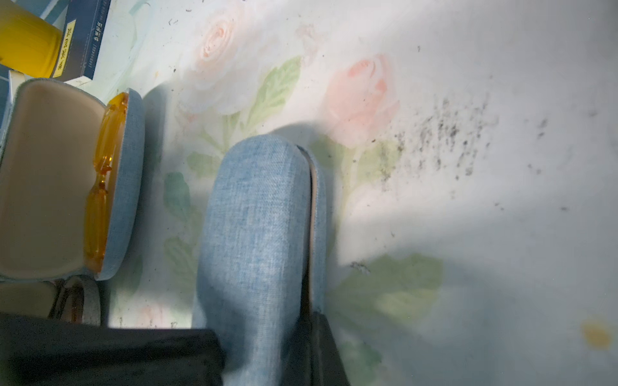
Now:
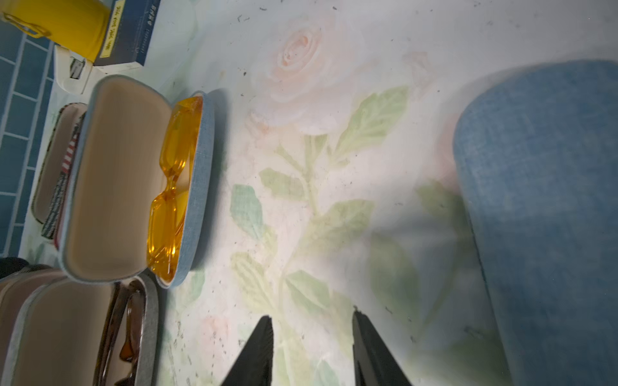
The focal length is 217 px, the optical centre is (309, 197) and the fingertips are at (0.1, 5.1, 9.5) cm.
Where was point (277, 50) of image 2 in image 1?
[200, 45]
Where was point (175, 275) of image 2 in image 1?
[104, 264]
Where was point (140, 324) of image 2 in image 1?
[80, 321]
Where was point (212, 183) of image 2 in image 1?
[147, 175]
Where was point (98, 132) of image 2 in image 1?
[21, 131]
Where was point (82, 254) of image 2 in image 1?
[10, 255]
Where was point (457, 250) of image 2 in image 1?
[343, 193]
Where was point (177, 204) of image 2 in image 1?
[107, 196]
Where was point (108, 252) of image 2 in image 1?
[41, 251]
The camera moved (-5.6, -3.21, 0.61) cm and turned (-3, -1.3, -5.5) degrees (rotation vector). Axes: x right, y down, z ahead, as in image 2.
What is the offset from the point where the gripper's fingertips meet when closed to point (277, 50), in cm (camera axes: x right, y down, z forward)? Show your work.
Same point in image 1: (200, 45)
Lens distortion: small
With the camera's turn undone = (200, 45) rotated by (3, 1.3, 5.5) degrees = (218, 19)
Shift in x = 218 - 277 = -59 px
Pixels from centre = 218 - 309 = -91 px
Depth = (focal length * move right - pixels from centre * move ahead) / shift = (217 * (-5.6) - (-91) * 0.61) / (-59) = (-1215.2 - (-55.51)) / (-59) = -1159.69 / (-59) = 19.7 cm
Right of the camera ~ -2.9 cm
Down from the camera ~ -12.4 cm
Offset = (right, down, depth) - fingertips = (-2.9, -12.4, 19.7) - (0.1, 5.1, 9.5) = (-3.0, -17.5, 10.2) cm
Between the fingers? no
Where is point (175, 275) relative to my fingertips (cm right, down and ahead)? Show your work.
Same point in image 1: (104, 264)
Lens distortion: small
With the camera's turn undone = (104, 264) rotated by (3, 1.3, 5.5) degrees = (111, 232)
Shift in x = 111 - 175 = -64 px
Pixels from centre = 111 - 309 = -198 px
Depth = (focal length * move right - pixels from centre * move ahead) / shift = (217 * (-5.6) - (-198) * 0.61) / (-64) = (-1215.2 - (-120.78)) / (-64) = -1094.42 / (-64) = 17.1 cm
Right of the camera ~ -10.5 cm
Down from the camera ~ 5.8 cm
Offset = (right, down, depth) - fingertips = (-10.5, 5.8, 17.1) - (0.1, 5.1, 9.5) = (-10.6, 0.7, 7.6) cm
Between the fingers? no
